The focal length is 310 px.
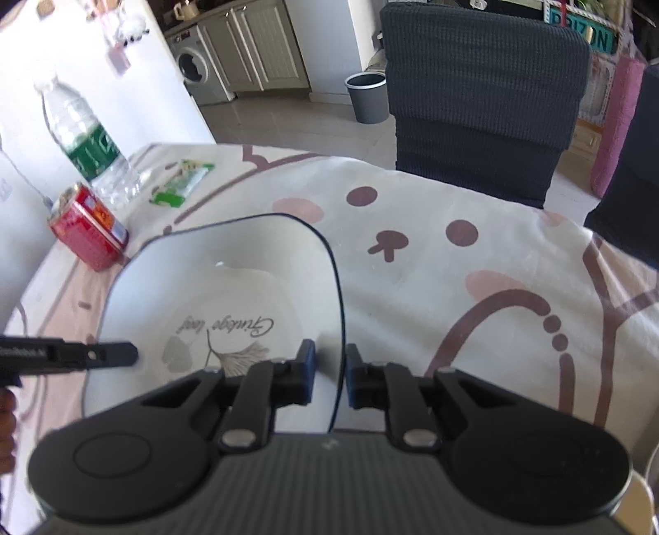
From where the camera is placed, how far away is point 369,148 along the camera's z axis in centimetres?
145.8

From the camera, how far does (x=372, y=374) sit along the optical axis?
99 mm

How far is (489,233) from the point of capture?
191 mm

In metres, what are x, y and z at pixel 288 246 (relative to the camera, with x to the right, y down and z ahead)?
(-0.021, -0.017, 0.158)

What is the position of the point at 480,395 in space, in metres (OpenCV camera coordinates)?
(0.042, 0.032, 0.073)

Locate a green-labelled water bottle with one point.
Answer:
(82, 140)

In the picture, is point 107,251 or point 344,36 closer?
point 107,251

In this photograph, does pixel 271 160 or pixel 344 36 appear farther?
pixel 344 36

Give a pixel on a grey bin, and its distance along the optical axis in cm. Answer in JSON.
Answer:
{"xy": [369, 99], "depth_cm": 143.5}

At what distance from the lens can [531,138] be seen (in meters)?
0.447

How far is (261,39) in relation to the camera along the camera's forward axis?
154.0cm

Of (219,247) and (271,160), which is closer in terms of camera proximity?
(219,247)

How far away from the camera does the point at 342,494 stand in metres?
0.043

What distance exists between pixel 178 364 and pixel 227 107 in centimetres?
258.7

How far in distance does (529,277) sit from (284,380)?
0.166m

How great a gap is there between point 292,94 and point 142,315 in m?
2.332

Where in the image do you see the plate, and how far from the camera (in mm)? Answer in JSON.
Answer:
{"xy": [231, 288], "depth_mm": 167}

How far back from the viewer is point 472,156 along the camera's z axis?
54.7cm

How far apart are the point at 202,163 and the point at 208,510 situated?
1.148 ft

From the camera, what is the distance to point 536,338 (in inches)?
5.83
